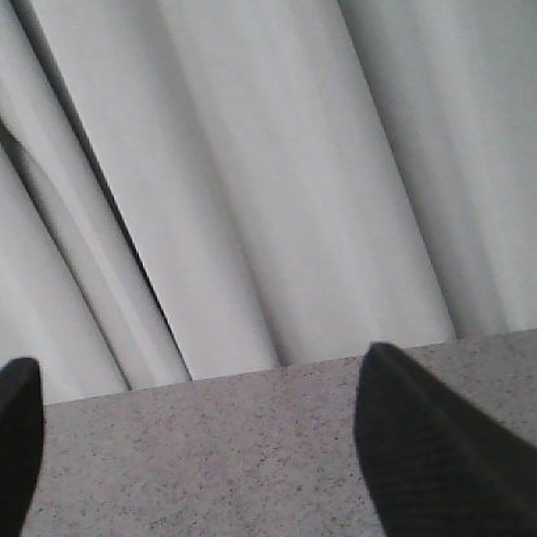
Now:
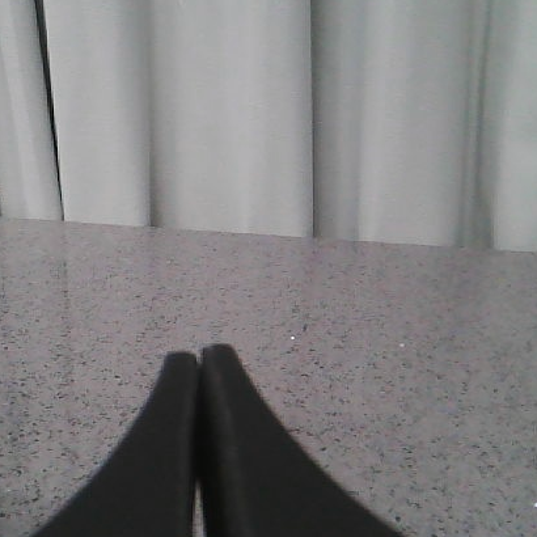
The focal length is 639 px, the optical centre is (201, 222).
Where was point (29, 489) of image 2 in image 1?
out of view
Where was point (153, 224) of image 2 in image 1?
[282, 363]
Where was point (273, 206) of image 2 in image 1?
[402, 316]
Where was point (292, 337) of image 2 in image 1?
hidden
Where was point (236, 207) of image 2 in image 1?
[362, 324]
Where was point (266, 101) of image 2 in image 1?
[362, 217]
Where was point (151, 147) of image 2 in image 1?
[255, 286]
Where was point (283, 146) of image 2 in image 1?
[394, 256]
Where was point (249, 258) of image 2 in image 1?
hidden
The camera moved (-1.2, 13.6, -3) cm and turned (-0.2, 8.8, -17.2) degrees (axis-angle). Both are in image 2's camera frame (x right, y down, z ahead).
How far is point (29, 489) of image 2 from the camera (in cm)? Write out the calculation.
Same point in image 1: out of view, so can't triangulate
Depth by eye ≈ 30.9 cm
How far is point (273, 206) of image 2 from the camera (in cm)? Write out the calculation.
Same point in image 1: (402, 316)
Lens distortion: small
Without the rotation = (402, 316) rotated by (0.2, -8.8, 17.2) degrees = (265, 350)
Shift in y = 350 - 206 = 144 px
Pixels from centre = 350 - 222 = 128 px
Depth = (focal length × move down - pixels from centre × move ahead) / shift = (639 × 13.6 - 128 × (-3)) / 144 = (8690.4 - (-384)) / 144 = 9074.4 / 144 = 63.0 cm
